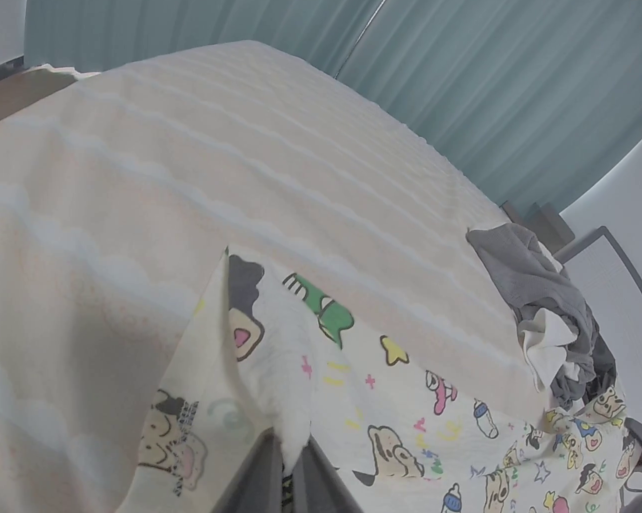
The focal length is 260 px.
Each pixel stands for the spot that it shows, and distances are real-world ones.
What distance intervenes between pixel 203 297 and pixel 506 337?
1.200 ft

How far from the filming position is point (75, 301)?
83 mm

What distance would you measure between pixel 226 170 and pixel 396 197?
233 millimetres

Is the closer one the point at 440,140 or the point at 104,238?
the point at 104,238

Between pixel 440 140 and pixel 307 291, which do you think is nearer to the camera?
pixel 307 291

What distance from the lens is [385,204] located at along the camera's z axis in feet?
1.017

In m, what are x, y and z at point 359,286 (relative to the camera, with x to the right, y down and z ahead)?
(0.028, 0.021, 0.189)

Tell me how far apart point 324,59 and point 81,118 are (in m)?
1.140

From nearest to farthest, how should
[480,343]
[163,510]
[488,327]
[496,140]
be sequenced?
[163,510] → [480,343] → [488,327] → [496,140]

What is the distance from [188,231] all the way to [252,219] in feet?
0.154

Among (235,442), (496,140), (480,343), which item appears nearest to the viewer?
(235,442)

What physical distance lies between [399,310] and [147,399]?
177 millimetres

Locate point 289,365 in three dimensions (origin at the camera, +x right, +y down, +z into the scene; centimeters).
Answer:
(-1.2, 4.3, 9.6)

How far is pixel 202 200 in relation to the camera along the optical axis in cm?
16.2

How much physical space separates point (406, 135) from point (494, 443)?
82.1 centimetres

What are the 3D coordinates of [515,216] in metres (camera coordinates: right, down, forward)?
(1.281, -0.297, 1.530)

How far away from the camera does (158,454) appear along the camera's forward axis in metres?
0.067

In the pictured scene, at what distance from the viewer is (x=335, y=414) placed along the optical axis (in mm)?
106

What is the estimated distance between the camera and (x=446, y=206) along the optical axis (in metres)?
0.480

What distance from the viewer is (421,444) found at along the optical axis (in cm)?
12.8

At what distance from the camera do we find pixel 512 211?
61.30 inches

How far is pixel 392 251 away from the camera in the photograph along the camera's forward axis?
249 mm

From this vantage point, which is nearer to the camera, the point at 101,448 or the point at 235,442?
the point at 101,448
